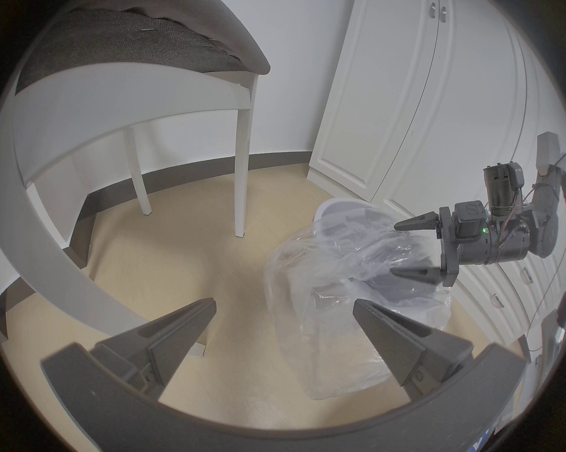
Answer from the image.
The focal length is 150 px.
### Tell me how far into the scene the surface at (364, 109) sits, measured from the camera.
I'd say 19.4 inches.

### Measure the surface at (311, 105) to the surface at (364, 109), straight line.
That's roughly 16.1 inches.

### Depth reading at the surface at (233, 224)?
I'd estimate 19.6 inches.

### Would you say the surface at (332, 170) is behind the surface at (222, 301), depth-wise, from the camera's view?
Yes

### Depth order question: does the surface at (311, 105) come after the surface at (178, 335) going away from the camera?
Yes

